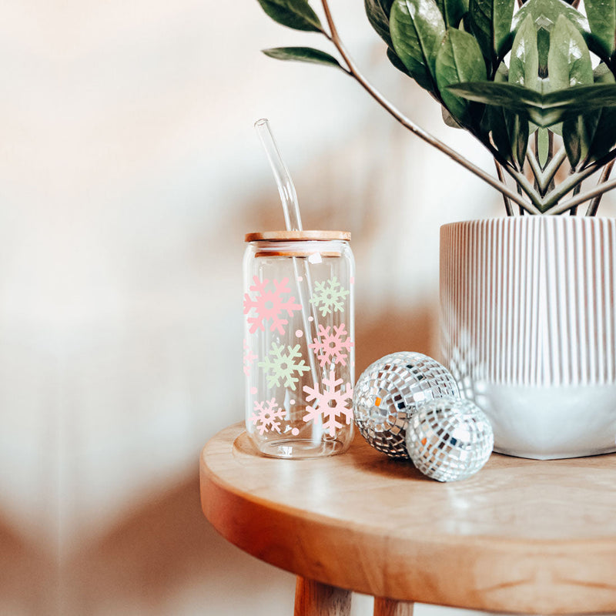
> Set the gripper width for the glass straw at pixel (292,226): how wide is it? I need it in millimeters. Roughly is fine. Number only.
9
> Grasp planning: width of the glass cup at pixel (299,342)? I need it in millimeters. Roughly is fine. Number only.
68
> How much length does the glass cup at pixel (299,342) have? I need it in millimeters. Roughly is fine. Number only.
142
> The disco ball ornament at pixel (396,397): how long? I need it in millimeters. Roughly is fine. Number only.
59
> Please identify which of the glass straw at pixel (292,226) and the disco ball ornament at pixel (396,397) is nearest the camera.
disco ball ornament
> What would the wooden lid at pixel (297,236) measure tip to tip? I need it in millimeters. Roughly is fine. Number only.
63
